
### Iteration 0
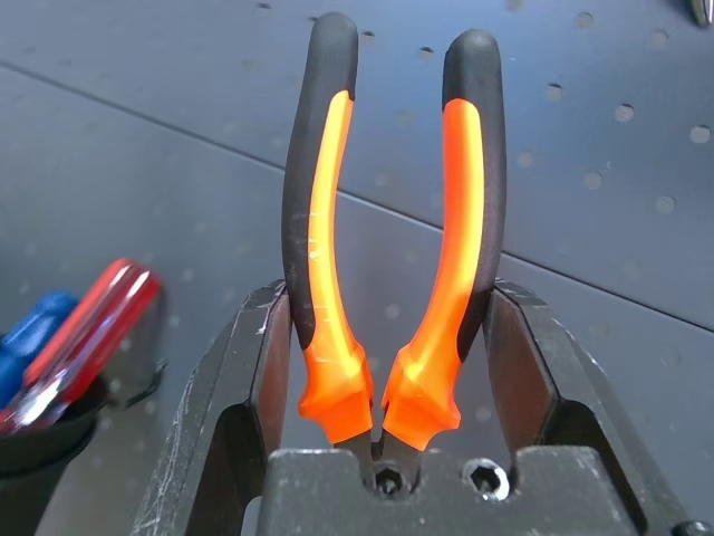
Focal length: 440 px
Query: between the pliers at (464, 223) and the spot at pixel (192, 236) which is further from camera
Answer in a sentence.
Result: The spot at pixel (192, 236) is deeper.
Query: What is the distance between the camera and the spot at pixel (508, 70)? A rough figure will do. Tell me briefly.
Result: Roughly 0.16 m.
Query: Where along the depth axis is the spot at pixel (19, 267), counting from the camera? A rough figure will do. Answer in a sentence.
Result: That's 0.25 m.

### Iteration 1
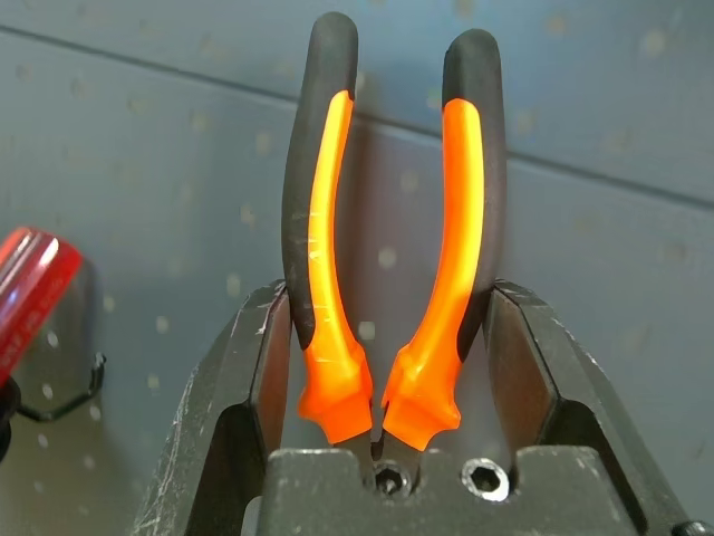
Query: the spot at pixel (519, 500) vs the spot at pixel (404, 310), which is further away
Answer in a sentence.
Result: I'd go with the spot at pixel (404, 310).
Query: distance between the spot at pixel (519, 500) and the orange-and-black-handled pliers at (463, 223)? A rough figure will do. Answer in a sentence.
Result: That's roughly 0.07 m.
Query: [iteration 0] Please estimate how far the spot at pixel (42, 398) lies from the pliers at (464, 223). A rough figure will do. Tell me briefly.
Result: Estimated: 0.18 m.
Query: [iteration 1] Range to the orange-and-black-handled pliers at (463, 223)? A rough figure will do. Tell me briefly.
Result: Maybe 0.12 m.
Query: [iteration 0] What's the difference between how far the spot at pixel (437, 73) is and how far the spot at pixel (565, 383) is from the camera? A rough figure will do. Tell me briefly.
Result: Something like 0.08 m.
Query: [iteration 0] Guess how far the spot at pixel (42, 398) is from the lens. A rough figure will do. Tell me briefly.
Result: Roughly 0.18 m.
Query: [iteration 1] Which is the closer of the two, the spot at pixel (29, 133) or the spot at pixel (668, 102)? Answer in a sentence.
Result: The spot at pixel (668, 102) is the nearer one.
